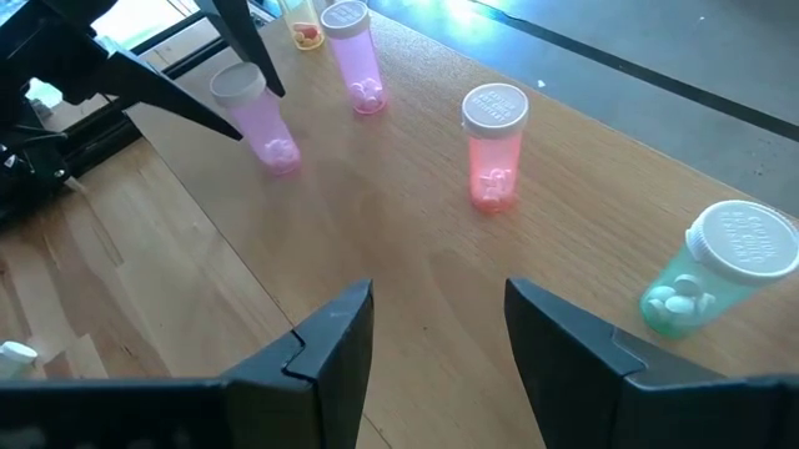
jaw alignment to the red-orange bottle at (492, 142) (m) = 0.024 right, 0.029 up
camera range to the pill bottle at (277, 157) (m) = 0.236
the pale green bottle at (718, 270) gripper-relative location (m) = 0.080 right, 0.002 up, 0.009 forward
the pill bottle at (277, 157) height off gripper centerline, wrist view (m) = 0.009 up
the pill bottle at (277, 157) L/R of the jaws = left
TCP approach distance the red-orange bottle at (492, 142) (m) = 0.071
